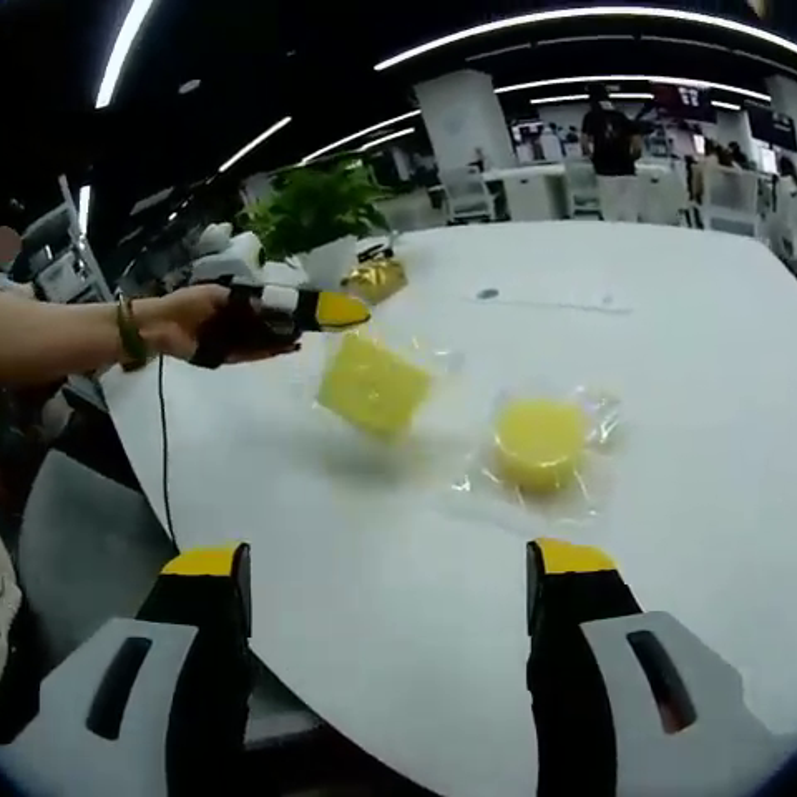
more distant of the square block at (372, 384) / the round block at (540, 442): square block
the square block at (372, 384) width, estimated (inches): 3.8
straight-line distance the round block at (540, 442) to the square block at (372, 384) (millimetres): 156
